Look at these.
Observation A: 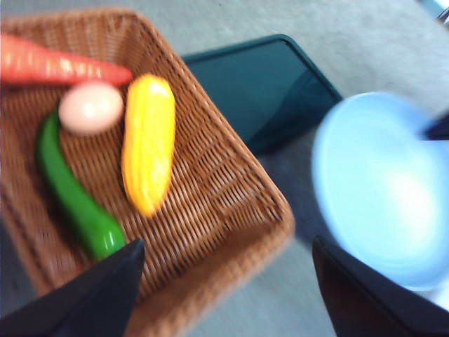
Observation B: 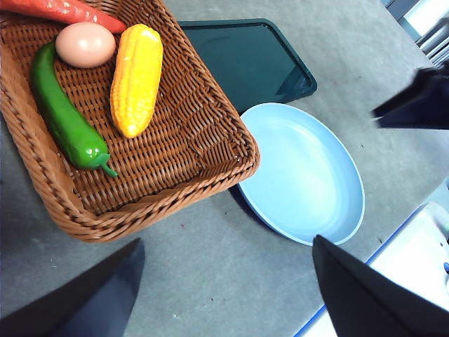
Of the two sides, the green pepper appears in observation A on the left.
